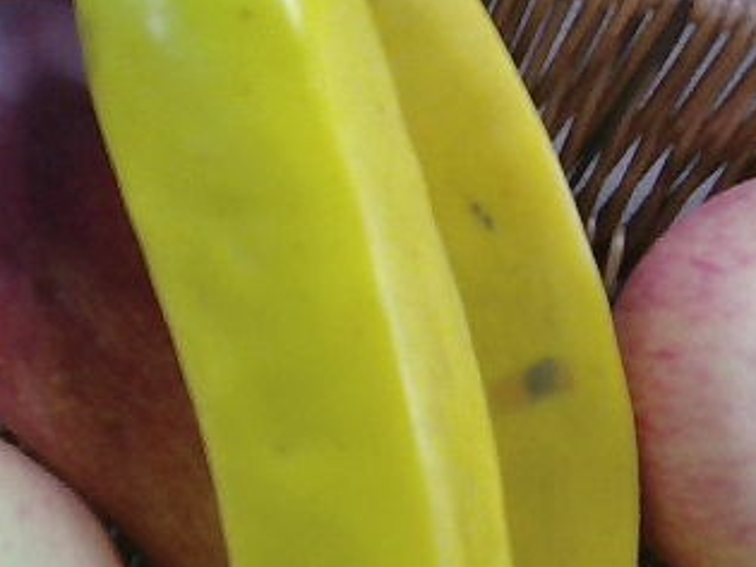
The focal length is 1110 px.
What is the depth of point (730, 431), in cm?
15.3
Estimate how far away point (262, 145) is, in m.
0.10
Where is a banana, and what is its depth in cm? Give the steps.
Location: (250, 118)
Endpoints: (173, 331), (452, 279)
Size in the image = sqrt((452 - 173)^2 + (331 - 279)^2) = 284 px
Real size: about 2.7 cm
Depth = focal length * real size / size in the image = 1110 * 2.7 / 284 = 10.6 cm
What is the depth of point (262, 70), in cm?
9.7
